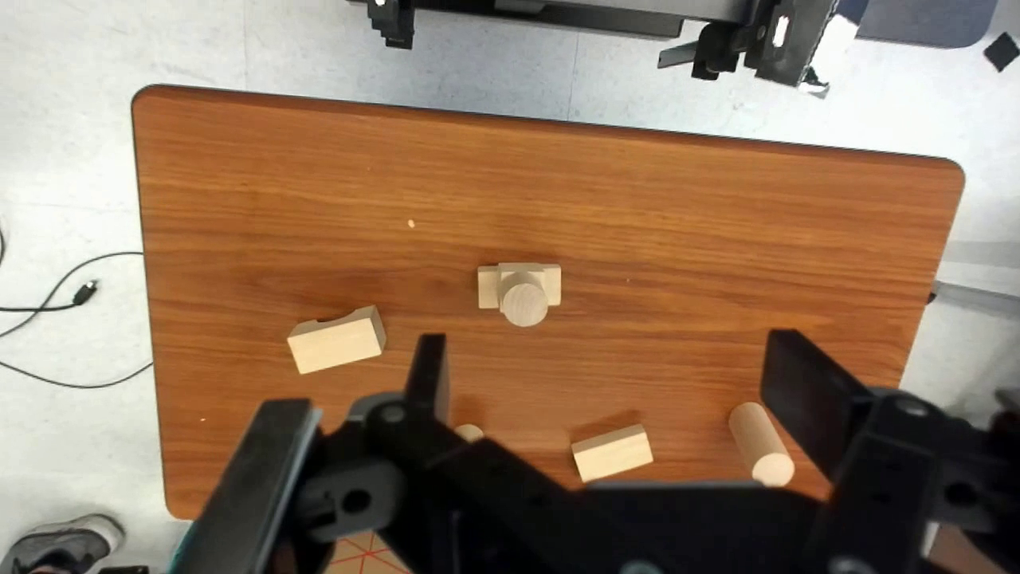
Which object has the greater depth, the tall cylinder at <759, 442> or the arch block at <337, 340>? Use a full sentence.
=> Depth comparison of the tall cylinder at <759, 442> and the arch block at <337, 340>: the farther is the tall cylinder.
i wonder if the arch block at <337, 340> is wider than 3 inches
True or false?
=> false
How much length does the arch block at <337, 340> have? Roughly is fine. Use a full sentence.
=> From one end to the other, the arch block at <337, 340> is roughly 7 centimeters.
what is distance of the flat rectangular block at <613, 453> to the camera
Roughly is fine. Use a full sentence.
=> The camera sees the flat rectangular block at <613, 453> at a depth of 52 centimeters.
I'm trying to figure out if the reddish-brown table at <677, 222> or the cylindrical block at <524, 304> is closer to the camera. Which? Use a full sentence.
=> Weighing the reddish-brown table at <677, 222> against the cylindrical block at <524, 304> for camera distance, the nearer is the cylindrical block.
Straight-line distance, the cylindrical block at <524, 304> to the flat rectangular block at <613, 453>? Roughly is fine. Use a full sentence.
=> The estimated distance from the flat rectangular block at <613, 453> to the cylindrical block at <524, 304> is 20 centimeters.
